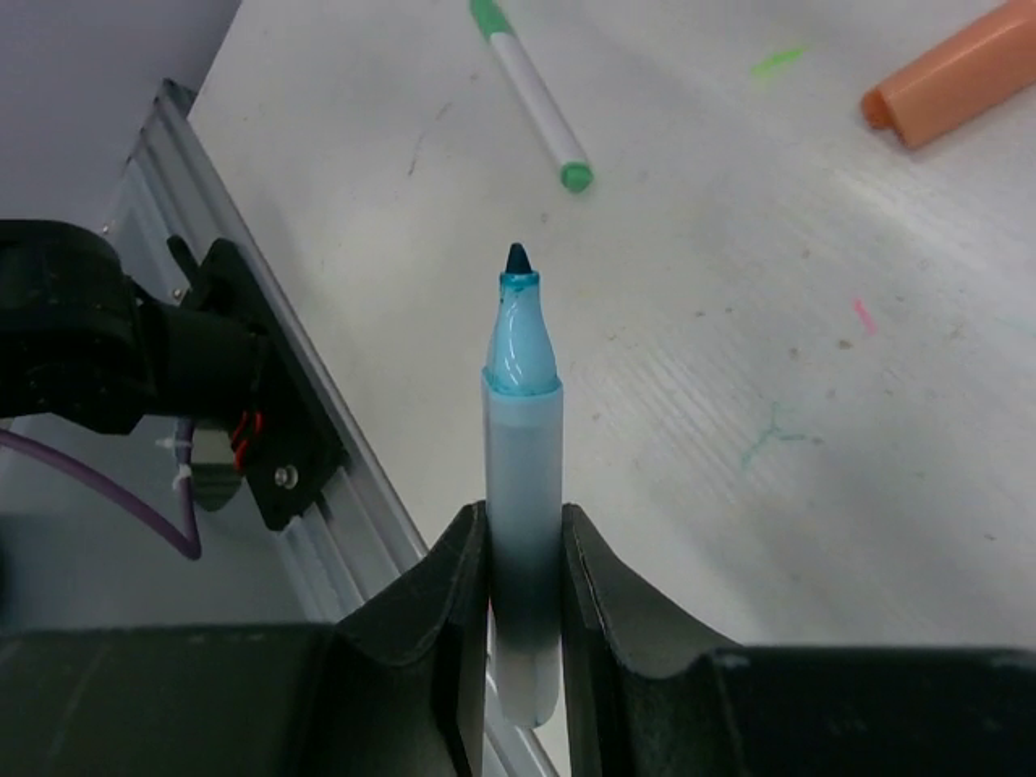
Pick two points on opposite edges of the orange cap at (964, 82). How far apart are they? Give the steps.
True size ≈ 2.2 cm
Opposite edges: (941, 44), (981, 110)
Apparent size = √((981 − 941)² + (110 − 44)²) = 77 px
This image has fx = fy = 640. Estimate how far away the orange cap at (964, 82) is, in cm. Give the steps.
Distance = focal length × true size ÷ apparent size = 640 × 2.2 ÷ 77 = 18.3 cm
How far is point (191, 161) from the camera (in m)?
0.477
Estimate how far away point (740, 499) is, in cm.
21.6
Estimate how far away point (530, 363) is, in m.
0.111
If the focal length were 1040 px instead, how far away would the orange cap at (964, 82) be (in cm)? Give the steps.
Distance = focal length × true size ÷ apparent size = 1040 × 2.2 ÷ 77 = 29.7 cm
